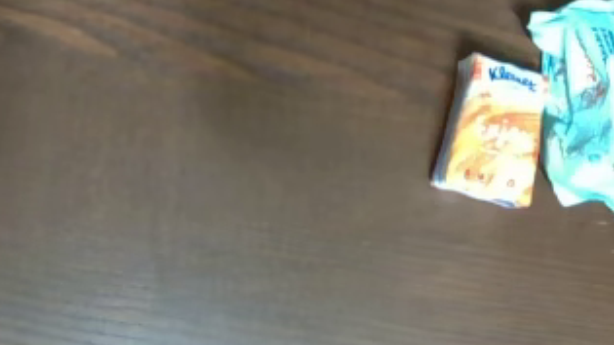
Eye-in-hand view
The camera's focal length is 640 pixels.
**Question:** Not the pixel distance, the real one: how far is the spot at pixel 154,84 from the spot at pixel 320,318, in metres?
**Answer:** 0.16

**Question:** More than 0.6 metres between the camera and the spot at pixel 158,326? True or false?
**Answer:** false

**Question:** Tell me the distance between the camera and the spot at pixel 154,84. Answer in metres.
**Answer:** 0.35

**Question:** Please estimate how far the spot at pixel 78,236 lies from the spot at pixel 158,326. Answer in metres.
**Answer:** 0.06

